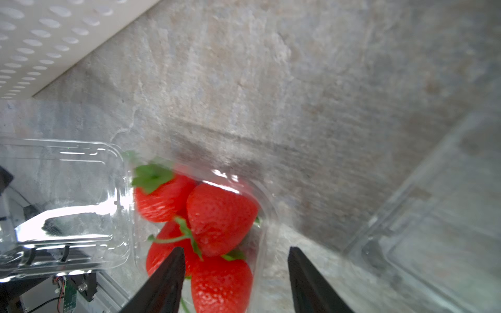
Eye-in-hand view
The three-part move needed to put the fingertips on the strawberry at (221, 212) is 1.1 cm to the left, 1.5 cm up and 1.5 cm forward.
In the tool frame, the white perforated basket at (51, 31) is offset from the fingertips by 12.5 cm to the left, 10.5 cm up and 7.3 cm forward.
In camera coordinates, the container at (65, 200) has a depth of 24.7 cm.
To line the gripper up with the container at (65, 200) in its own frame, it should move 24.6 cm to the left and 7.4 cm down.
